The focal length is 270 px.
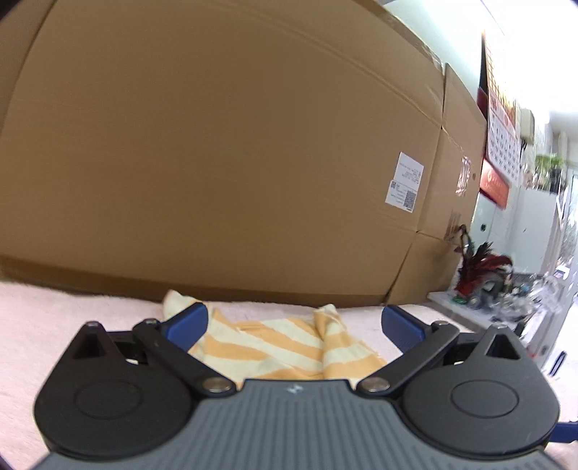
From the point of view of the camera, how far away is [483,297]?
0.54 metres

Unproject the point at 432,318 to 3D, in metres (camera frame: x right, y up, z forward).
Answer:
(0.255, -0.146, 0.449)

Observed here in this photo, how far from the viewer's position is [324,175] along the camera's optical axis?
352mm

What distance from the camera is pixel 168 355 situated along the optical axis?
0.07 metres

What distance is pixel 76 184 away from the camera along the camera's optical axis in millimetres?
218

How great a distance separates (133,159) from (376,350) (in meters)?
0.36

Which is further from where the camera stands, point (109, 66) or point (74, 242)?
point (74, 242)

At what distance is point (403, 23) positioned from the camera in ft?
1.16

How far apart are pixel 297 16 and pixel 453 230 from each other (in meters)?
0.56

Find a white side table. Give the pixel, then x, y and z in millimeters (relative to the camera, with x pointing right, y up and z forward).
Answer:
[481, 311], at (438, -169, 521)

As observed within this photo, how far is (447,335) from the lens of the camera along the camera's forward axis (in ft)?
0.27

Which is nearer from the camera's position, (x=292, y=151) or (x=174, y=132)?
(x=174, y=132)

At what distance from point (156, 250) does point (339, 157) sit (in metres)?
0.26

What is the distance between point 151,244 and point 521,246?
1.26 m

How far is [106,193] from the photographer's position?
0.785ft

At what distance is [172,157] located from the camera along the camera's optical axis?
10.38 inches

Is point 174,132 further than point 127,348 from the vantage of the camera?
Yes

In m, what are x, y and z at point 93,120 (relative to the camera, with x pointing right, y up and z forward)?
(-0.222, 0.131, 0.209)
